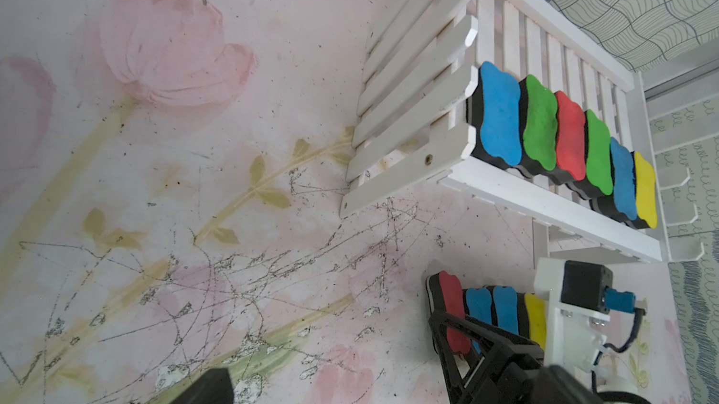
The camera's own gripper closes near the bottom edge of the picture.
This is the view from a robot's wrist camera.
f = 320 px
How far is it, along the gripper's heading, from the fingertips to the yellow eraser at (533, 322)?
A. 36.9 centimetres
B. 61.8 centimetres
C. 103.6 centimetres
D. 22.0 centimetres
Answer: D. 22.0 centimetres
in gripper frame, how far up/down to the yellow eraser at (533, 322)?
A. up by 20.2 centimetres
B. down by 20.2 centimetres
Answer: B. down by 20.2 centimetres
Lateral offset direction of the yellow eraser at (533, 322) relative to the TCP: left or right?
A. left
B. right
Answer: B. right
